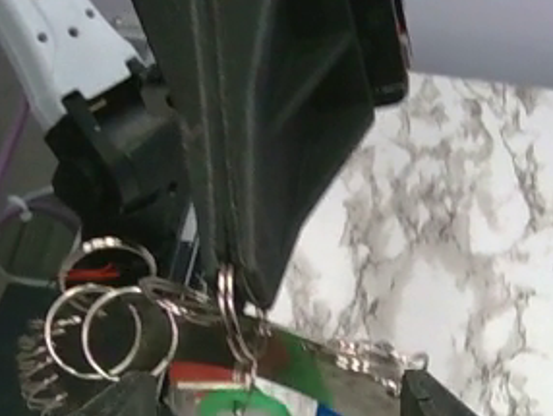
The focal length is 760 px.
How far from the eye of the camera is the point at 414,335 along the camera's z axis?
0.53m

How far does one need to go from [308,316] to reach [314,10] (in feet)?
1.21

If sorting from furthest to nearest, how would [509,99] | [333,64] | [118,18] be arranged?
[118,18], [509,99], [333,64]

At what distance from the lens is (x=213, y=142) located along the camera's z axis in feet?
0.53

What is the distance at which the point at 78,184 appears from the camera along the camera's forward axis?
47.9 centimetres

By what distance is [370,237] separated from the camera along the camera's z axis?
1.946 feet

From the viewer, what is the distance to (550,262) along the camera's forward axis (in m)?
0.58

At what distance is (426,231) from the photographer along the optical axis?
599mm

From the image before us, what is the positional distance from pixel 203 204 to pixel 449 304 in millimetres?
421

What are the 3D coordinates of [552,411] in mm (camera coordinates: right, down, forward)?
(186, 136, 493)

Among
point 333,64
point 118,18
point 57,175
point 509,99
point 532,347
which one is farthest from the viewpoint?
point 118,18

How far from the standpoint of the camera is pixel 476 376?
51.1cm

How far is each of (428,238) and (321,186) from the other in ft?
1.36

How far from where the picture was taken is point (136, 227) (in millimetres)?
529

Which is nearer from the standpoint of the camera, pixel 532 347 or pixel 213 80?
pixel 213 80

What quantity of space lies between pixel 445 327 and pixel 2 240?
1.103 feet

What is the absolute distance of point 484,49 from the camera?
74.5 cm

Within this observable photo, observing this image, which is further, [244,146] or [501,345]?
[501,345]

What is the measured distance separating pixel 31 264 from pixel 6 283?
0.076 ft

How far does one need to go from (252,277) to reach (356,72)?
0.240ft

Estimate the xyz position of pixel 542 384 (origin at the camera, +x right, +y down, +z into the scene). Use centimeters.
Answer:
(18.3, 12.1, 50.7)

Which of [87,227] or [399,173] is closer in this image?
[87,227]

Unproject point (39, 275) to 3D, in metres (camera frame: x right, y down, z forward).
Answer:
(-0.172, 0.050, 0.558)
